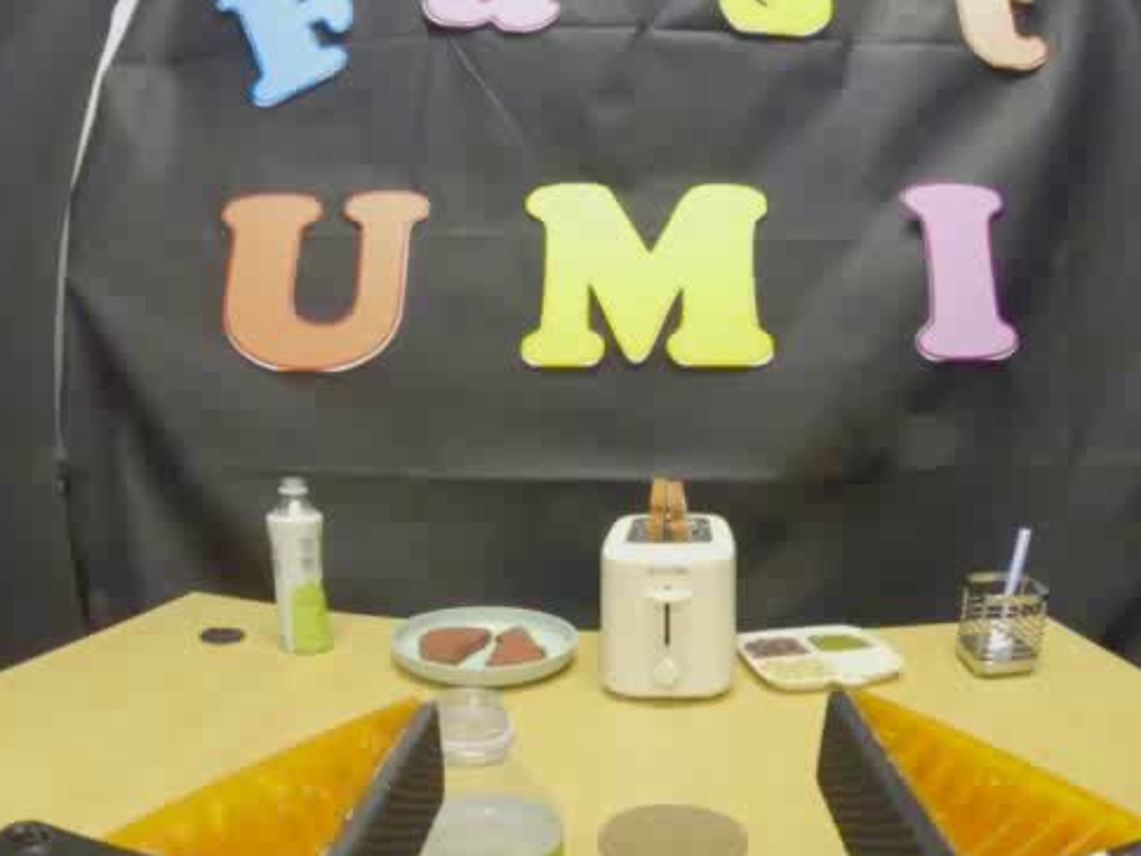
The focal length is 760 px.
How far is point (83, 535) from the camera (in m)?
0.89
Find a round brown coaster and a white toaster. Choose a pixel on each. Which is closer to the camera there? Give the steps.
Round brown coaster: at (664, 840), depth ≈ 39.4 cm
White toaster: at (664, 645), depth ≈ 65.8 cm
Comparison: 39.4 < 65.8
Closer: round brown coaster
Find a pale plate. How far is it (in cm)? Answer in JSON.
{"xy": [549, 629], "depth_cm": 81.1}
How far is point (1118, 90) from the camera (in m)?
1.00
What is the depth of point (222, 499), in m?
0.94
